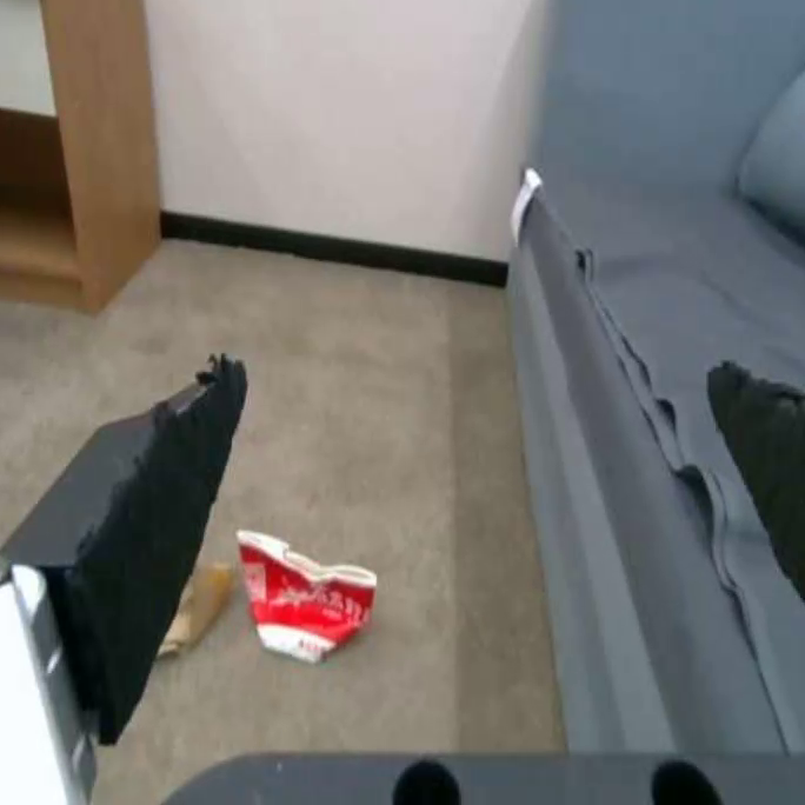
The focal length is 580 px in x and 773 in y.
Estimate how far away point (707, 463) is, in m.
0.422
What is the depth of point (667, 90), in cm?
105.5
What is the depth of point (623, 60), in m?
1.051
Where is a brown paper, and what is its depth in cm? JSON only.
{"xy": [198, 604], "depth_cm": 65.7}
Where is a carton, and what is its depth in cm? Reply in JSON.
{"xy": [304, 594], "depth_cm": 66.8}
